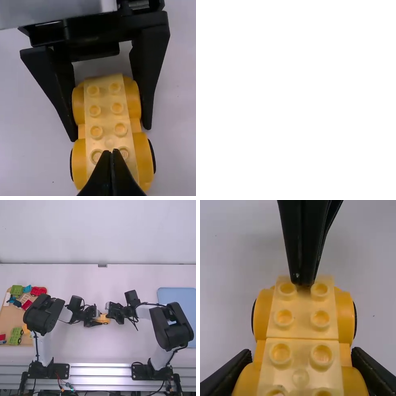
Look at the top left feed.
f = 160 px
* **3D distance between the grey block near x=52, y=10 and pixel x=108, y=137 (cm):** 8
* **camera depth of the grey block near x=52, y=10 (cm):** 5
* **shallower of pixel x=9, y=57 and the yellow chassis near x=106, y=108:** yellow chassis near x=106, y=108
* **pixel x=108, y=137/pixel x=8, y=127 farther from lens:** pixel x=8, y=127
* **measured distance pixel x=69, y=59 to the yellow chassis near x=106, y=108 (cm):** 6
